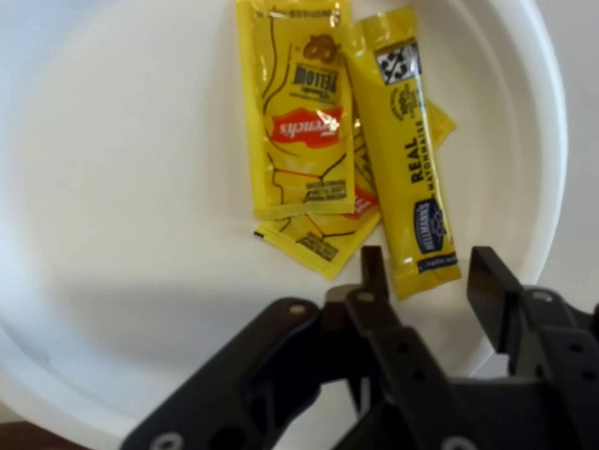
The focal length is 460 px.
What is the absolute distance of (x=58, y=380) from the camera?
179mm

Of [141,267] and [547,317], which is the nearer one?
[547,317]

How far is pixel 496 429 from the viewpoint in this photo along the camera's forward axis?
0.079m

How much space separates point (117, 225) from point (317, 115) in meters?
0.084

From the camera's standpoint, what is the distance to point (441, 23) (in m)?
0.155

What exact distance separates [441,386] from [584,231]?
0.151 meters

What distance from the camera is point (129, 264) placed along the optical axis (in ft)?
0.600

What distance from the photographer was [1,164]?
163mm

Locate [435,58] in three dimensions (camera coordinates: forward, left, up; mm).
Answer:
(161, -49, 60)

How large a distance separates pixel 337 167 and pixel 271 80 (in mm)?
38

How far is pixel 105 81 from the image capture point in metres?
0.160

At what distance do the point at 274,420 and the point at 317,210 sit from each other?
83mm

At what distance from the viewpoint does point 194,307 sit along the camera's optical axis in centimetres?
19.2

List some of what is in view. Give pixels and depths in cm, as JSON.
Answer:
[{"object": "white plate", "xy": [127, 155], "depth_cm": 16.9}]

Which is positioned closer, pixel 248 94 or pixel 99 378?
pixel 248 94

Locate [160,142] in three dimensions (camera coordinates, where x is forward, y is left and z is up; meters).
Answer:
(0.168, 0.049, 0.029)

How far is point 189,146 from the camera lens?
0.169 m
